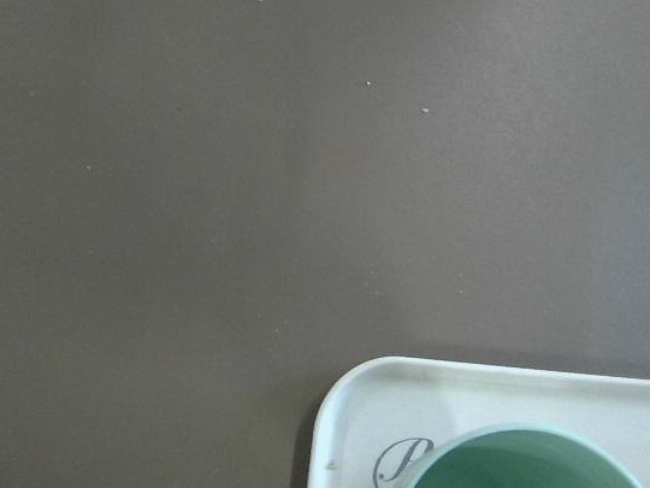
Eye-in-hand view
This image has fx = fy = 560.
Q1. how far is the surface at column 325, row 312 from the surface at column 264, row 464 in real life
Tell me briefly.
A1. About 7.5 cm.

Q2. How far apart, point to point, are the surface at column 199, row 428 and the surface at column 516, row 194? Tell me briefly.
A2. 19.7 cm or so.

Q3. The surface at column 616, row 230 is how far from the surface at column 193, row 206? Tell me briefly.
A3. Estimated: 22.2 cm.

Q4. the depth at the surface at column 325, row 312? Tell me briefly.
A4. About 27.2 cm from the camera.

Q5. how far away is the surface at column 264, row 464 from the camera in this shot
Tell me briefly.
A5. Around 25.8 cm.

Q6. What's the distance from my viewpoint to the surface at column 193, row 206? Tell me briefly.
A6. 27.3 cm or so.

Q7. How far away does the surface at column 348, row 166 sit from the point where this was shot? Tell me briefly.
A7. I'd estimate 28.5 cm.

